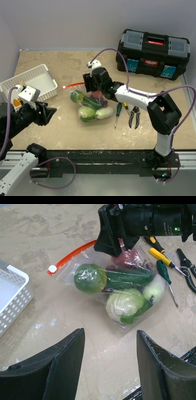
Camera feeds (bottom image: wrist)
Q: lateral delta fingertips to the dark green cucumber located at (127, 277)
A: right: 2.7 cm
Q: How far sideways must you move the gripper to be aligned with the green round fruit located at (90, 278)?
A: left: 5.4 cm
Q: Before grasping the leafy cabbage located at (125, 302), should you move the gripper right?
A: yes
